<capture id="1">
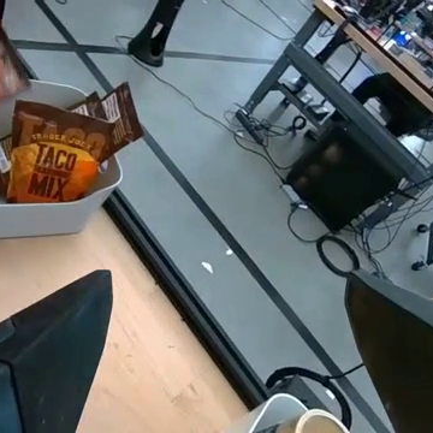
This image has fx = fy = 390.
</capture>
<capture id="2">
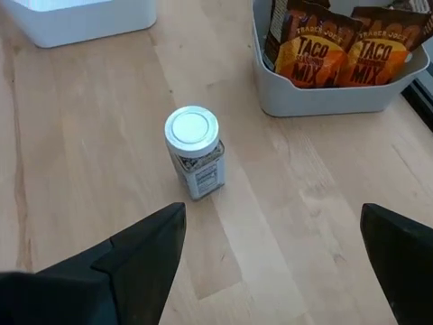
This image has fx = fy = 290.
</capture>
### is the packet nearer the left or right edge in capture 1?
left

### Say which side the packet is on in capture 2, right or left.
right

